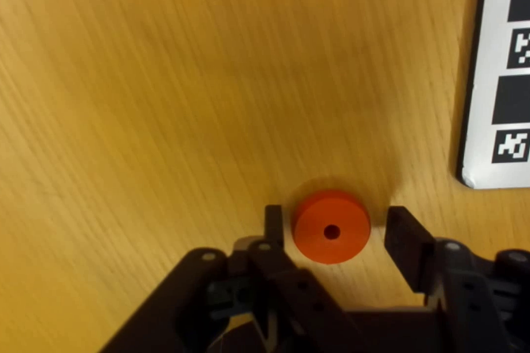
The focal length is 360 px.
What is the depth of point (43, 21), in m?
0.14
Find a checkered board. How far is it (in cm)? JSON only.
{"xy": [521, 152], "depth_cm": 15.7}
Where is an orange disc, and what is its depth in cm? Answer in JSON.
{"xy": [331, 219], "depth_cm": 16.4}
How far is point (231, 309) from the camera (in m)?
0.12
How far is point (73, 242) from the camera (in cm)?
17.9
